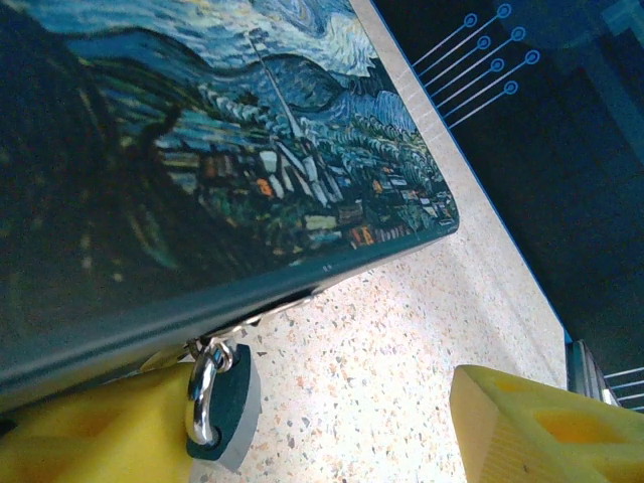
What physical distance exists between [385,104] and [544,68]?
0.537 metres

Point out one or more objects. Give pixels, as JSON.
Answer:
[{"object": "steel-shackled padlock", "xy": [223, 408]}]

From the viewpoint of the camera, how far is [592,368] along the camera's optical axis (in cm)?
53.6

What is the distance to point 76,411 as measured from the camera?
2.70 inches

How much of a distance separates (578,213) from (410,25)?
0.367 metres

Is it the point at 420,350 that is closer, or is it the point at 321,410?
the point at 321,410

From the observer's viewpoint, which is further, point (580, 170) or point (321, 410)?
point (580, 170)

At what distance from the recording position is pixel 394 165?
0.293 ft

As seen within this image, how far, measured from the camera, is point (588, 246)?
53.6 centimetres

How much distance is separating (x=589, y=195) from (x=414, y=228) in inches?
21.97

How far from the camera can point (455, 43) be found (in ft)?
1.849

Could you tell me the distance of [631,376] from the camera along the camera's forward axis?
0.543 meters

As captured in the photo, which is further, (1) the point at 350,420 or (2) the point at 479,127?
(2) the point at 479,127

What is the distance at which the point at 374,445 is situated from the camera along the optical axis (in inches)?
6.21

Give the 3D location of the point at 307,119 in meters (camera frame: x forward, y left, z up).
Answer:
(0.074, 0.003, 0.023)

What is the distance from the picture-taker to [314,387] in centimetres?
14.8

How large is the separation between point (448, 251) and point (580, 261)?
342mm

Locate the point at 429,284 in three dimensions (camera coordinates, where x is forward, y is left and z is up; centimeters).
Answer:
(26.6, -7.3, -2.9)
